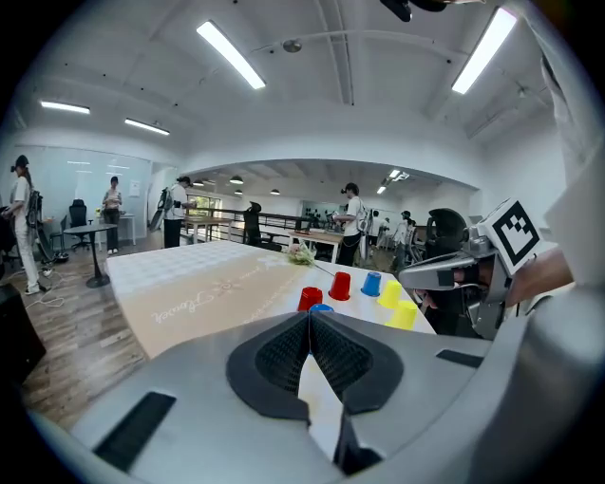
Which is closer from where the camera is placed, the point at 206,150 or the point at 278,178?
the point at 206,150

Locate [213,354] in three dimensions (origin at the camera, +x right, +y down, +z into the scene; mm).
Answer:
(-41, 52, 50)

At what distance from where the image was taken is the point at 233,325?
0.264m

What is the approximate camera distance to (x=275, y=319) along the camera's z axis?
9.1 centimetres

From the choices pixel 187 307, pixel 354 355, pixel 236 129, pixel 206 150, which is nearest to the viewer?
pixel 354 355

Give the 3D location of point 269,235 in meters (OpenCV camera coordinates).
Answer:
(-0.611, -0.113, 2.602)

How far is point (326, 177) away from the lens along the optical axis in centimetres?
421.3

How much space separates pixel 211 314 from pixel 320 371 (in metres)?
0.258

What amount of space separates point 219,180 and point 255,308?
582.6 cm

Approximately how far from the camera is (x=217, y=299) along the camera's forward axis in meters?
0.339

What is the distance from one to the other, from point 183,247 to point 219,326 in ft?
2.355

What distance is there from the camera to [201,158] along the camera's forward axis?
10.658 ft

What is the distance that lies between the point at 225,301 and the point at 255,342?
1.132 feet

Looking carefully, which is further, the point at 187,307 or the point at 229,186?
the point at 229,186

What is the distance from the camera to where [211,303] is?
0.317 metres

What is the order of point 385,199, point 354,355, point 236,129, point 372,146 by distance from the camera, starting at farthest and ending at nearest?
point 385,199
point 236,129
point 372,146
point 354,355

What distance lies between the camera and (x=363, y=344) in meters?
0.059

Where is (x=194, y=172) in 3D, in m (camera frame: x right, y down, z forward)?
(-3.215, -2.065, 3.448)

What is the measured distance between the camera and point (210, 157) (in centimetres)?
314.4

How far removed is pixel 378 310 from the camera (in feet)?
1.216

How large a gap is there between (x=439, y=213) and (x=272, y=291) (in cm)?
84.0

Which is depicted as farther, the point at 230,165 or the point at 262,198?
the point at 262,198

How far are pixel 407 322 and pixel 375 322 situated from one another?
0.084 metres
